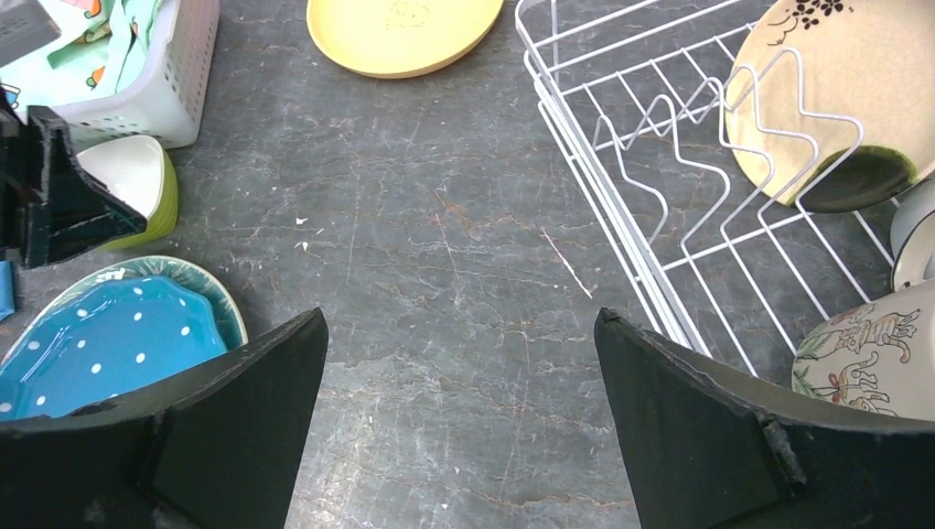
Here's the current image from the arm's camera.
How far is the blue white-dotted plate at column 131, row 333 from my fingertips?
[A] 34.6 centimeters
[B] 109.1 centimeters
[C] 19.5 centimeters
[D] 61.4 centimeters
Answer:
A
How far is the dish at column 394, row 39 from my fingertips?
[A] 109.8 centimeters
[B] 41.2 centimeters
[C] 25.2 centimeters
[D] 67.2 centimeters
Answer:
B
